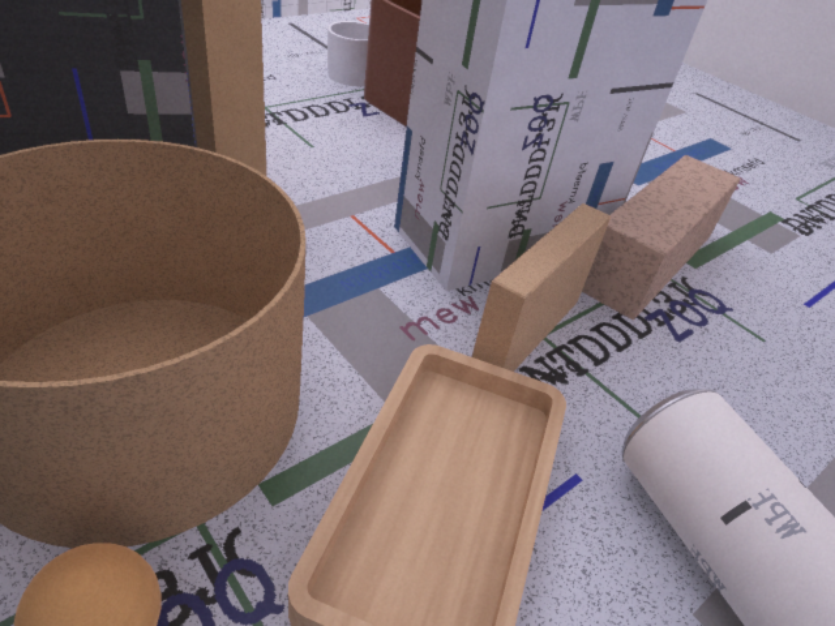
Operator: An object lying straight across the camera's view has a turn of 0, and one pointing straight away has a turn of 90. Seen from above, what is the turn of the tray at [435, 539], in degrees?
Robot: 70
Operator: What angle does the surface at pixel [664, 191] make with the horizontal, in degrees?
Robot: 0
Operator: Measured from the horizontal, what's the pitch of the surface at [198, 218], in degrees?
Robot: 89
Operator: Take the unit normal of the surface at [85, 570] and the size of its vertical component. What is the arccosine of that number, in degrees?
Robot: 11
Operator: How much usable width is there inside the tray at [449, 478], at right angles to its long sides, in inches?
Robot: 2.6
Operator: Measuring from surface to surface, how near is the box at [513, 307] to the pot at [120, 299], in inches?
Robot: 3.5
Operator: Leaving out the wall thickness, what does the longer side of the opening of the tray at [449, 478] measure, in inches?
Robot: 5.3
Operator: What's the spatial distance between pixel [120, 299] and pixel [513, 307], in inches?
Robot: 8.3
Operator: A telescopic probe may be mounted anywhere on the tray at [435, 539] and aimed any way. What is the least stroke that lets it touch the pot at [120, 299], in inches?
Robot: 1.4
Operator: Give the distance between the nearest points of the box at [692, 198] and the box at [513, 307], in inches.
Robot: 0.5
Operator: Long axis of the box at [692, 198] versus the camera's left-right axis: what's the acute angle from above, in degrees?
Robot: 50
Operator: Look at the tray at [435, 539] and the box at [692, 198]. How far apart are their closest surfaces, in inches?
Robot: 4.2
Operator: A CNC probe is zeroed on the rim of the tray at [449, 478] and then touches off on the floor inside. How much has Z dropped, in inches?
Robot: 0.5
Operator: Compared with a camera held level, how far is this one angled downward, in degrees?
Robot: 41
